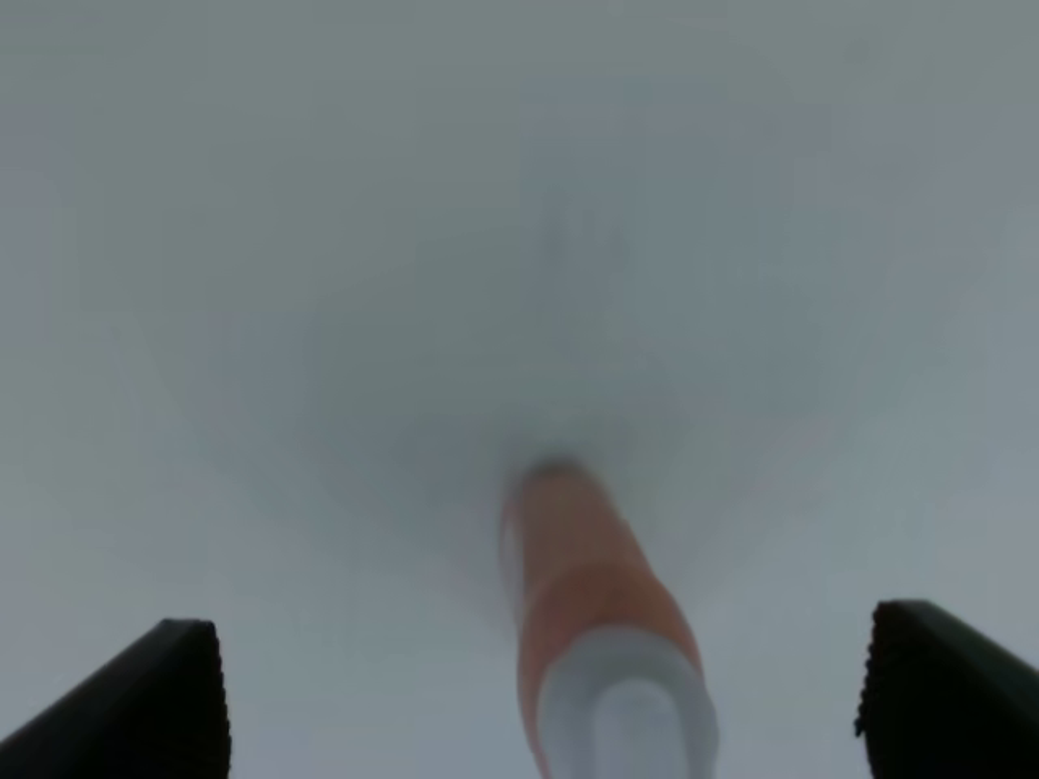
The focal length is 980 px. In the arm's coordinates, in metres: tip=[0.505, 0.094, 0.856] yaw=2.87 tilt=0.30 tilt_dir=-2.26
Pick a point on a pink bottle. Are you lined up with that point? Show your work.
Pink bottle: pixel (593, 625)
Spot straight below the gripper: (478, 453)
Gap right in the picture ~ 0.010 m
Gap up in the picture ~ -0.010 m
Picture right, in the arm's axes = (cos(yaw), sin(yaw)) = (cos(2.87), sin(2.87)) = (-0.963, 0.268)
Picture up, in the arm's axes = (-sin(yaw), cos(yaw)) = (-0.268, -0.963)
Move = gap right * picture right + gap up * picture up = 0.010 * (-0.963, 0.268) + (-0.010) * (-0.268, -0.963) = (-0.007, 0.012) m
New position = tip + move = (0.505, 0.094) + (-0.007, 0.012) = (0.498, 0.106) m
Distance to move = sqrt((-0.007)**2 + 0.012**2) = 0.014 m
Lined up (within 0.02 m)? 0.014 < 0.02, so yes
